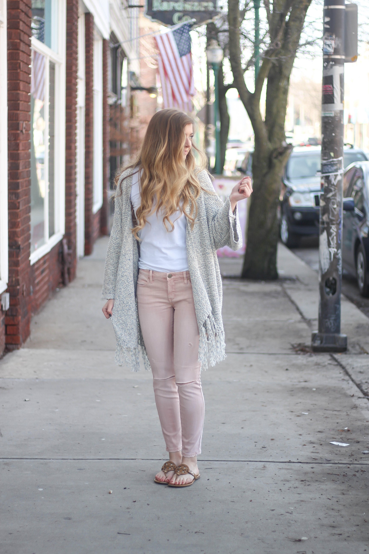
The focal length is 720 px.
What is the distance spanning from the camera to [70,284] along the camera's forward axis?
9.42 meters

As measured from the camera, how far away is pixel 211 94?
3030 cm

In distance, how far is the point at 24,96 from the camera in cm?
591

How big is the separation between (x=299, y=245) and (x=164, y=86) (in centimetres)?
432

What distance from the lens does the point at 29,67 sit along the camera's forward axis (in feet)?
20.1

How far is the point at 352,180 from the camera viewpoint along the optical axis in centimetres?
1056

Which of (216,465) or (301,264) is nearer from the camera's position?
(216,465)

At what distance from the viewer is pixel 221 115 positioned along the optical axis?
895 inches

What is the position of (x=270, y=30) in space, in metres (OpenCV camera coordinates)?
(1.05, -3.01, 8.83)

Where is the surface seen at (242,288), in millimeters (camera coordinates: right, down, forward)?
(774, 155, 9609)

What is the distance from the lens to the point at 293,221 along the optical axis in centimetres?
1428

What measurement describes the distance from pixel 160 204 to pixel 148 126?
0.37m

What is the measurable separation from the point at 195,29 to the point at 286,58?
700 cm

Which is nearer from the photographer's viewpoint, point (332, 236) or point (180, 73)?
point (332, 236)

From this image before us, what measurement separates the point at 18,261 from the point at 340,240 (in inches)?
107

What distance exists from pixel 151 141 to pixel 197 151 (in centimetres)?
26

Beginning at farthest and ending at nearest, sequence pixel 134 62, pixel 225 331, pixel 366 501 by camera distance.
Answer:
1. pixel 134 62
2. pixel 225 331
3. pixel 366 501

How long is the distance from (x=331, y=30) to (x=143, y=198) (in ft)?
11.3

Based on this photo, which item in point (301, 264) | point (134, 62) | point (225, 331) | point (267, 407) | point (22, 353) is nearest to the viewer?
point (267, 407)

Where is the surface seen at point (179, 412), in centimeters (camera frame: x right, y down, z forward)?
(-2, 69, 367)

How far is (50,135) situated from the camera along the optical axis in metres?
8.55

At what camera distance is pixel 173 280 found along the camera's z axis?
3.45 metres

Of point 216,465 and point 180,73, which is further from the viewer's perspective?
point 180,73
